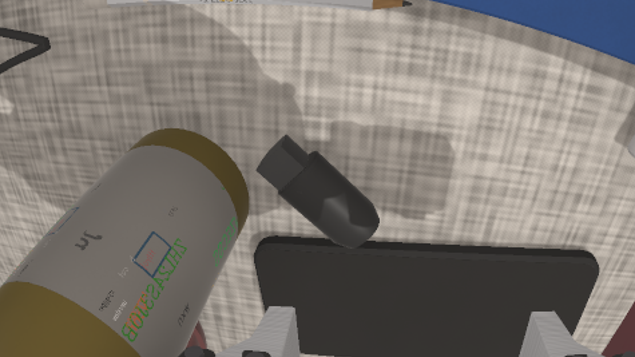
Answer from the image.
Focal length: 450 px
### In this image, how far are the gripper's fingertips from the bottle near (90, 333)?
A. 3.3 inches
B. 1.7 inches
A

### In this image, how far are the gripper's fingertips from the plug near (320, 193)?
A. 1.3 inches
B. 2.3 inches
B

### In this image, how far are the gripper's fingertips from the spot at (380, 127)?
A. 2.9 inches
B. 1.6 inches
A

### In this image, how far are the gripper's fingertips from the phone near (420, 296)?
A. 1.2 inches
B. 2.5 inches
B

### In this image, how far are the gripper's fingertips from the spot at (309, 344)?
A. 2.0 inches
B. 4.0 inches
B

